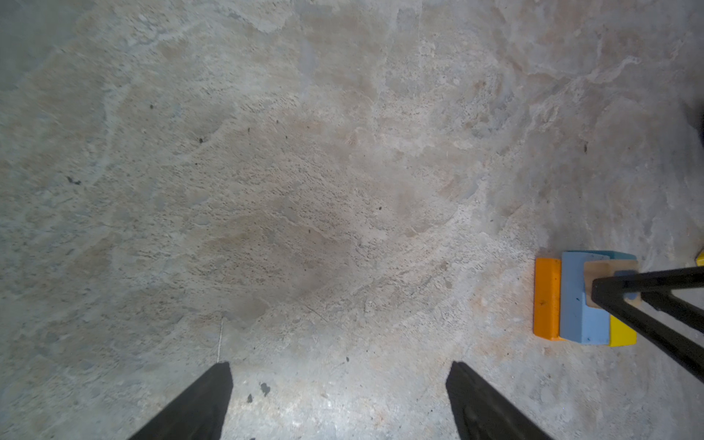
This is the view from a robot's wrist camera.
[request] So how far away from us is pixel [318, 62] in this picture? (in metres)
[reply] ~0.155 m
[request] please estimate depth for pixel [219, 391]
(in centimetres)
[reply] ~8.4 cm
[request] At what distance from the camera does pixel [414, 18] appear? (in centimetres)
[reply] ~17.7 cm
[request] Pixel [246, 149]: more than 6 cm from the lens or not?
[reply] Yes
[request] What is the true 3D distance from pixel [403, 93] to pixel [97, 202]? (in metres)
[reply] ~0.187 m
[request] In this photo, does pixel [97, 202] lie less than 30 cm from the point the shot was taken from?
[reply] Yes
